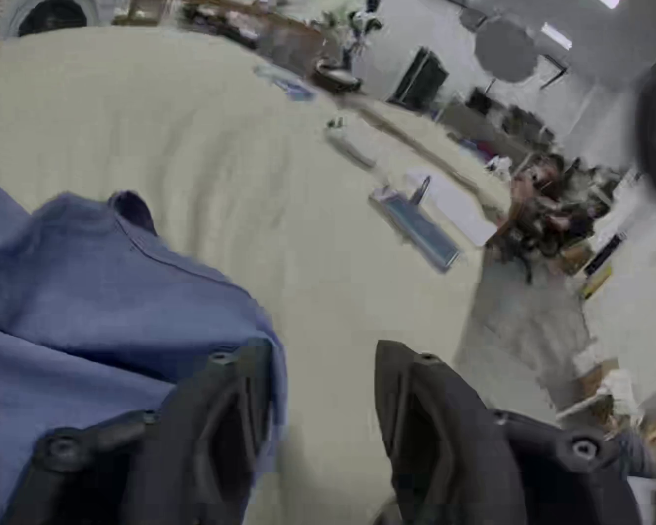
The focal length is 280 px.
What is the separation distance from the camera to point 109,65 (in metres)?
0.335

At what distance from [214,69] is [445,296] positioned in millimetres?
668

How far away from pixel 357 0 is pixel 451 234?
4948 mm

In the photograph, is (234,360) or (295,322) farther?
(295,322)

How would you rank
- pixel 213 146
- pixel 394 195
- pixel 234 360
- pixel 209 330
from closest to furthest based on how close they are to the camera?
pixel 234 360 < pixel 209 330 < pixel 213 146 < pixel 394 195

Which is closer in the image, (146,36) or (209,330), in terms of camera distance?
(209,330)

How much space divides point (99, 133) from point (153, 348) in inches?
10.97

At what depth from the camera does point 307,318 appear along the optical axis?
226 millimetres

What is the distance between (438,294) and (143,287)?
30.4 centimetres

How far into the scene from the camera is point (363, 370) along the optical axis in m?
0.219

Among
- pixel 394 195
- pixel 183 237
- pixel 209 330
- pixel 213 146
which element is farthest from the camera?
pixel 394 195

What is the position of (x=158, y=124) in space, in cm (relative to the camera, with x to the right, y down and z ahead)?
(-22.3, -17.3, 29.1)

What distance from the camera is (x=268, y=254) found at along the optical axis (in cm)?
24.8

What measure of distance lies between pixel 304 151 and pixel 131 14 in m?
1.416

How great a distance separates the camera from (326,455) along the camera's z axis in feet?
0.533

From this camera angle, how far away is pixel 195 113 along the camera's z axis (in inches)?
13.67

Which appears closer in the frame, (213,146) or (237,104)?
(213,146)

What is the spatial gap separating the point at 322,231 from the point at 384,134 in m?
0.501

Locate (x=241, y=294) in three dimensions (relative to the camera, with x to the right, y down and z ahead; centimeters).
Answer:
(-6.1, 2.4, 19.6)

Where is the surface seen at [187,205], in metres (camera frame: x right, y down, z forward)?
(-0.132, -0.050, 0.238)

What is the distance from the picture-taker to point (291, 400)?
7.05 inches

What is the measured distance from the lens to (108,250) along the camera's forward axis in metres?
0.144

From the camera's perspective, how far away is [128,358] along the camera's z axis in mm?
119
